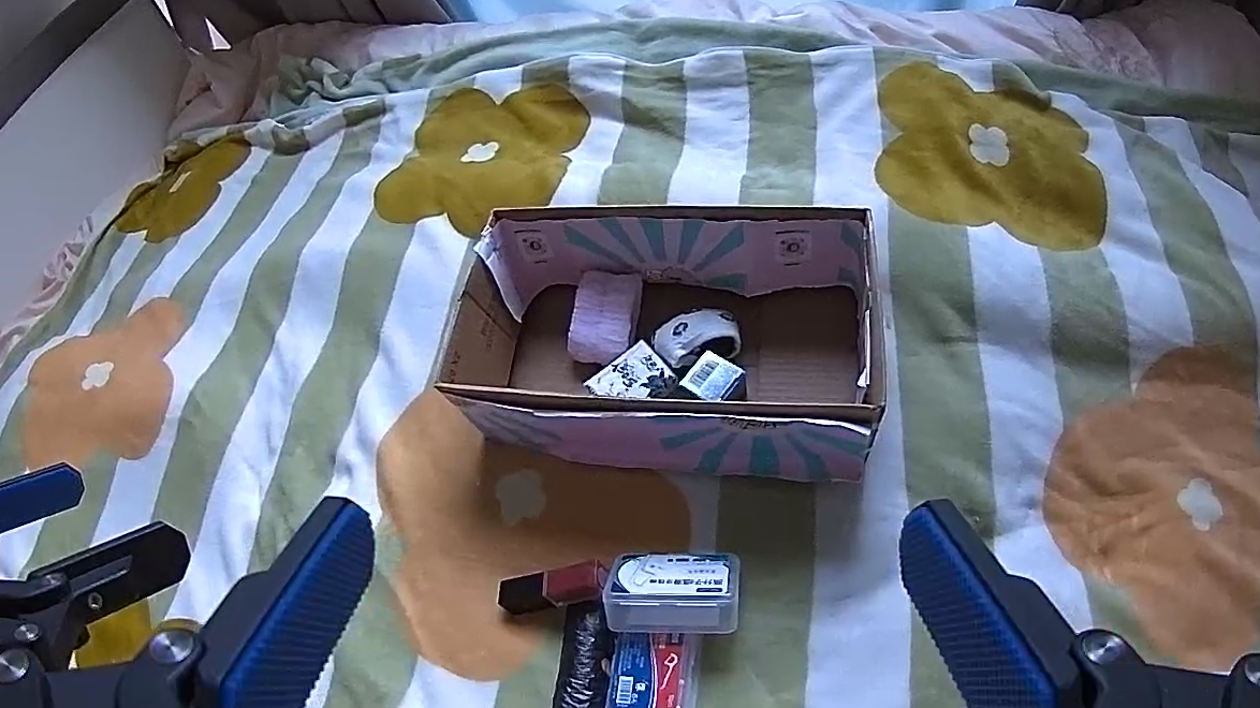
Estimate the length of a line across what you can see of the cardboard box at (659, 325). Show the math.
Real size ≈ 20.6 cm
Edge pixels: (658, 469), (661, 206)
Apparent size = √((661 − 658)² + (469 − 206)²) = 263 px
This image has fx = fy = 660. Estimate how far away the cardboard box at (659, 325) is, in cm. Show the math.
Distance = focal length × real size / apparent size = 660 × 20.6 / 263 = 51.7 cm
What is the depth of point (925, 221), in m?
0.54
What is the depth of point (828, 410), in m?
0.40
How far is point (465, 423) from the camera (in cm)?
55.9
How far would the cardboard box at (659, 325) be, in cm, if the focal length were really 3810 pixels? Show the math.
Distance = focal length × real size / apparent size = 3810 × 20.6 / 263 = 298.4 cm
